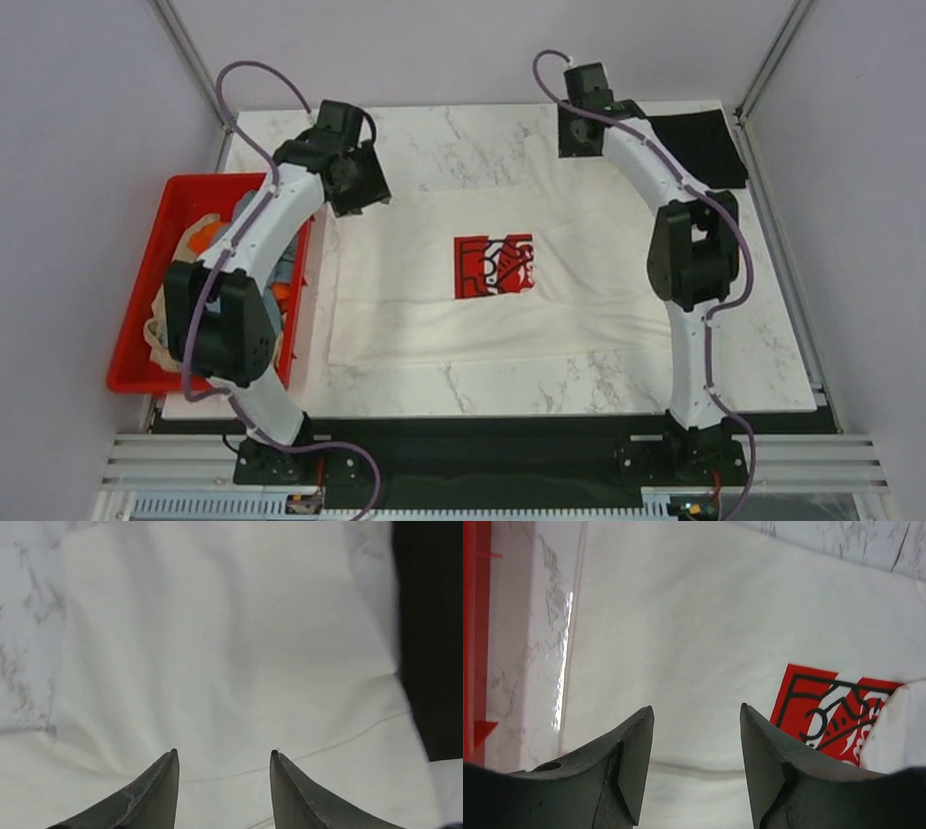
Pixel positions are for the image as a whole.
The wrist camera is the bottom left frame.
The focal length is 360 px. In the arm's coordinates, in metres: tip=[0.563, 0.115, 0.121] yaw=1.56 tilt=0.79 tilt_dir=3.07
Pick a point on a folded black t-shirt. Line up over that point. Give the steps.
Folded black t-shirt: pixel (458, 618)
Spot straight below the gripper: (214, 731)
Offset right in the picture ≈ 0.163 m
Offset up in the picture ≈ 0.076 m
Picture right, in the arm's axes = (cos(yaw), sin(yaw)) = (cos(1.56), sin(1.56)) = (0.011, 1.000)
Picture up, in the arm's axes = (-sin(yaw), cos(yaw)) = (-1.000, 0.011)
Move = offset right · picture right + offset up · picture up = 0.163 · (0.011, 1.000) + 0.076 · (-1.000, 0.011) = (-0.074, 0.164) m
Goal = tip + move = (0.563, 0.115) + (-0.074, 0.164) = (0.489, 0.279) m
Distance to move = √((-0.074)² + 0.164²) = 0.180 m
Lined up before moving (within 0.02 m)? 0.180 ≥ 0.02, so no
